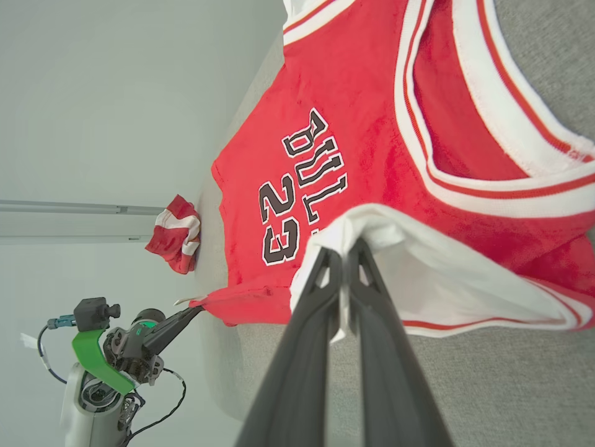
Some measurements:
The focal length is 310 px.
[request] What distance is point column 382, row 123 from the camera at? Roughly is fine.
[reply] 20 cm.
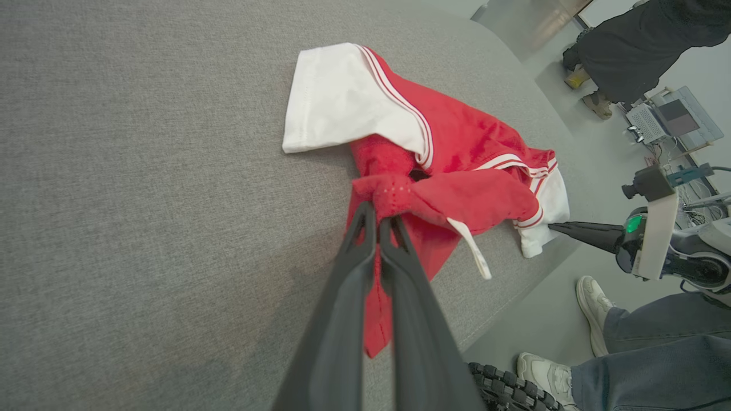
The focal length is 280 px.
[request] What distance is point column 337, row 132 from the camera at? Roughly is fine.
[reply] 21 cm.
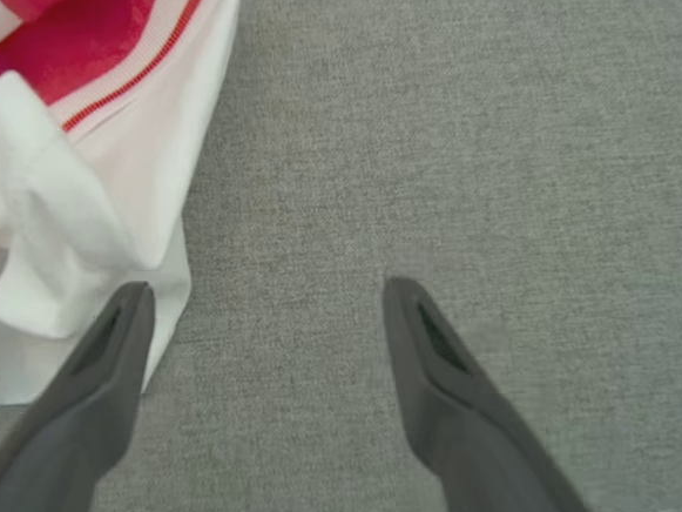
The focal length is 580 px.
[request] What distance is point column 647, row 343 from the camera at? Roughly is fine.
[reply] 16 cm.
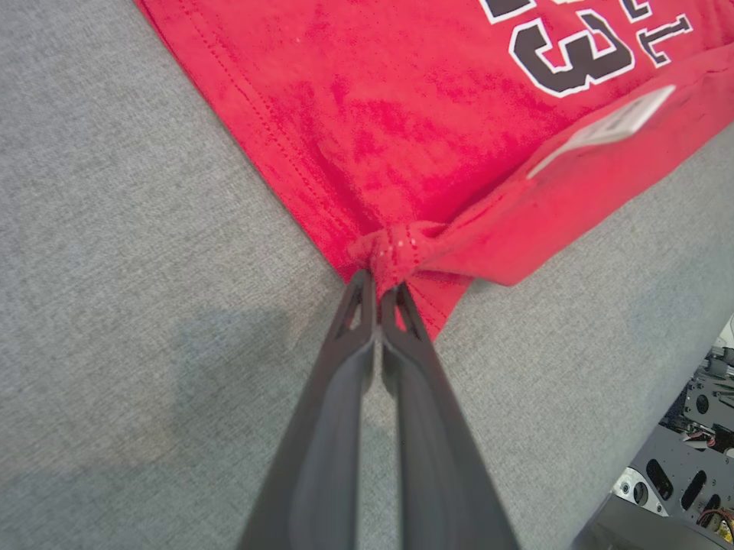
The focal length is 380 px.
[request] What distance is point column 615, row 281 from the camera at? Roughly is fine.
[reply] 19 cm.
